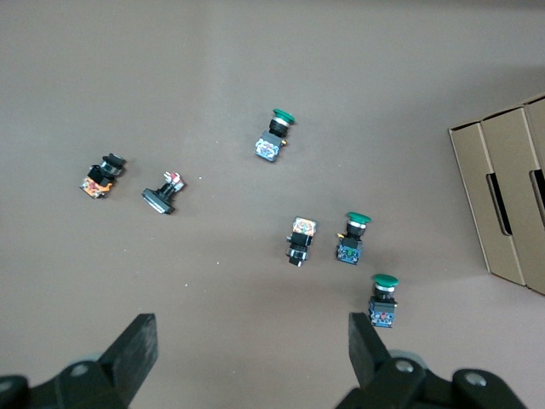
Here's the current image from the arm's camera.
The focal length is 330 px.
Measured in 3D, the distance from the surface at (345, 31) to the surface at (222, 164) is 0.290 m.
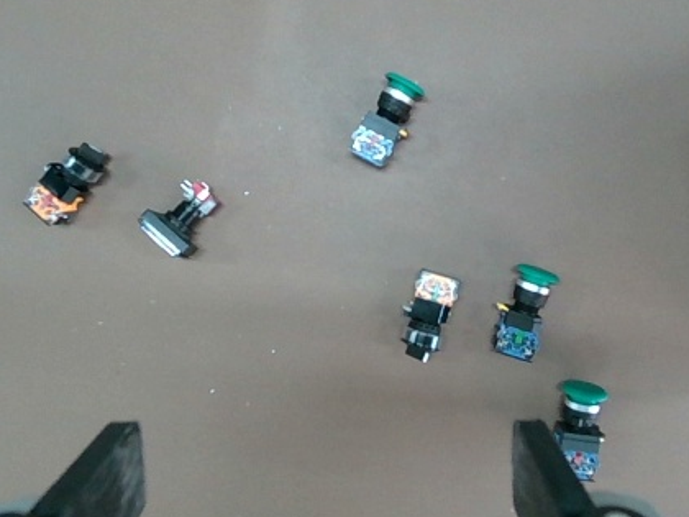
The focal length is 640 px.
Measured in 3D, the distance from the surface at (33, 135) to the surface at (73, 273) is 0.133 m.
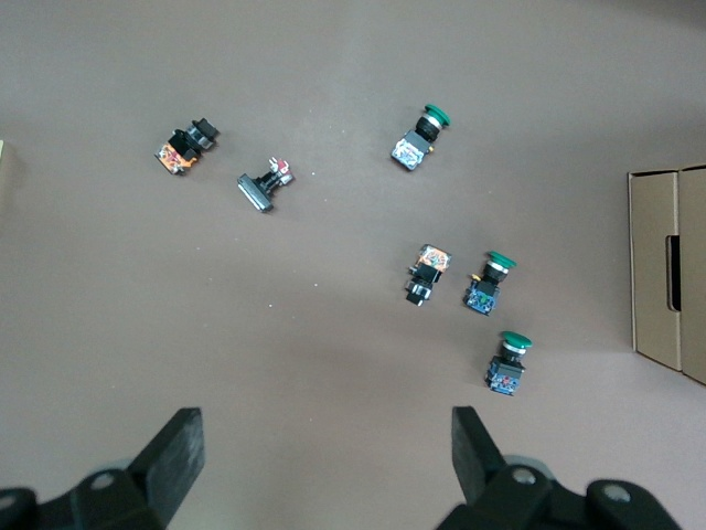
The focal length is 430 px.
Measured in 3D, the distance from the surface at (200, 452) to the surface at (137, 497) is 0.048 m.
